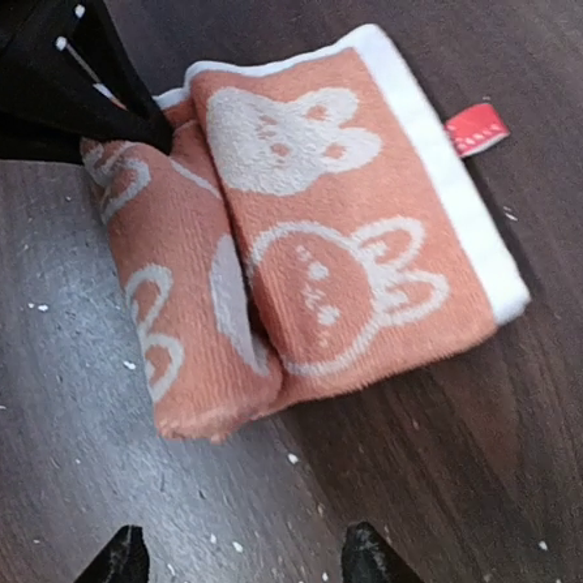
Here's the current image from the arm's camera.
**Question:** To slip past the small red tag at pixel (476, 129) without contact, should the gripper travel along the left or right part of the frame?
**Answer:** left

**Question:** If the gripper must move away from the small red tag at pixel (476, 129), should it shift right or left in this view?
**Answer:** left

